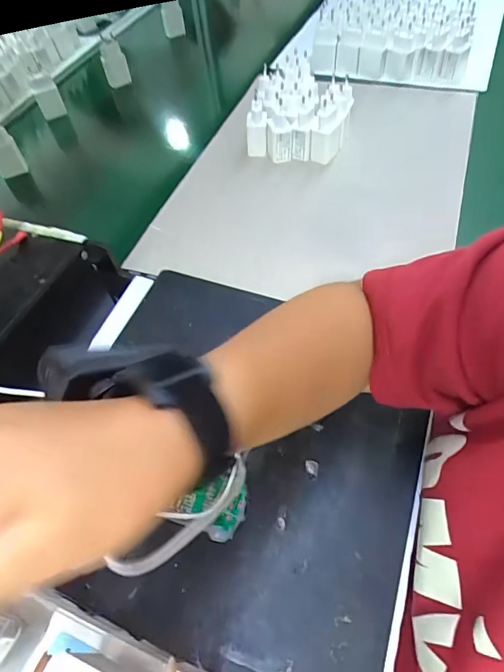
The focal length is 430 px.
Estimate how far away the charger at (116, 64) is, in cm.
77.7
